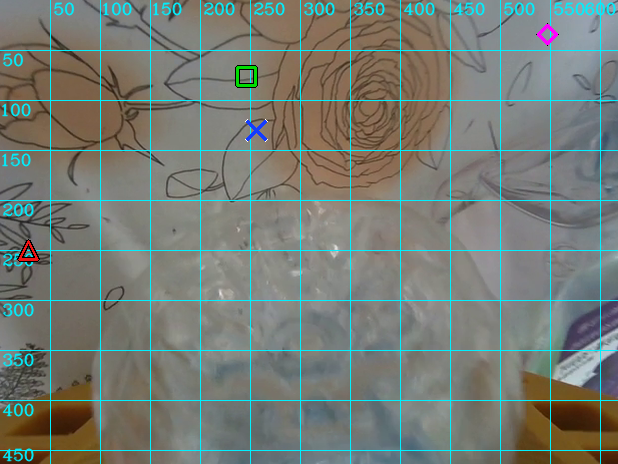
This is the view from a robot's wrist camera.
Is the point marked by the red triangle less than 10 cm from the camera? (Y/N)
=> Y
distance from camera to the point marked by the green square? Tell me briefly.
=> About 6.9 cm from the camera.
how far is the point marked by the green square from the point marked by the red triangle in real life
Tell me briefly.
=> Roughly 4.9 cm in a straight line.
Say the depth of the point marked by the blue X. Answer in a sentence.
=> The camera is 7.5 cm from the point marked by the blue X.
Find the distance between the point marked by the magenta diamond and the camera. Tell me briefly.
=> 9.2 cm from the camera.
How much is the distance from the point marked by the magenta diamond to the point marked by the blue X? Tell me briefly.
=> Roughly 7.3 cm in a straight line.
